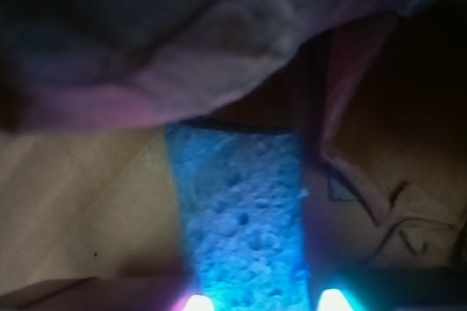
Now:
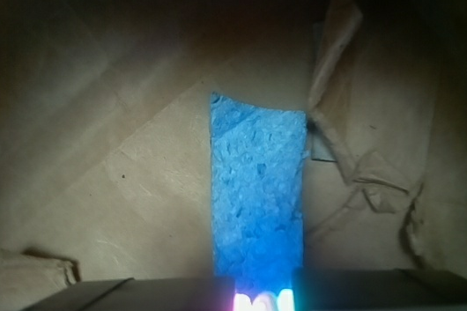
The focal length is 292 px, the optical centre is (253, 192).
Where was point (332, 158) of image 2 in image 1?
[357, 197]
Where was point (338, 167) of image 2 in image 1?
[366, 207]
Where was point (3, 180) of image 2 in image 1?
out of view
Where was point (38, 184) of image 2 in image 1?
out of view
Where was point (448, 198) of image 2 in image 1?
out of view
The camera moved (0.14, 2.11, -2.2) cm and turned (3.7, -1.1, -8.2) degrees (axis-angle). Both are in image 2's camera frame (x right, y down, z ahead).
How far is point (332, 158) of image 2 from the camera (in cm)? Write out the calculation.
Same point in image 1: (357, 197)
Lens distortion: small
Without the rotation = (357, 197) rotated by (-3.7, 1.1, 8.2) degrees = (361, 231)
Parallax in y = 231 − 158 = 73 px
Pixels from centre = 231 − 192 = 39 px
Depth = (focal length × move down − pixels from centre × move ahead) ÷ parallax = (292 × 2.11 − 39 × (-2.2)) ÷ 73 = (616.12 − (-85.8)) ÷ 73 = 701.92 ÷ 73 = 9.6 cm
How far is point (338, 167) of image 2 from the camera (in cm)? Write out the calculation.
Same point in image 1: (366, 207)
Lens distortion: small
Without the rotation = (366, 207) rotated by (-3.7, 1.1, 8.2) degrees = (369, 243)
Parallax in y = 243 − 167 = 76 px
Pixels from centre = 243 − 192 = 51 px
Depth = (focal length × move down − pixels from centre × move ahead) ÷ parallax = (292 × 2.11 − 51 × (-2.2)) ÷ 76 = (616.12 − (-112.2)) ÷ 76 = 728.32 ÷ 76 = 9.6 cm
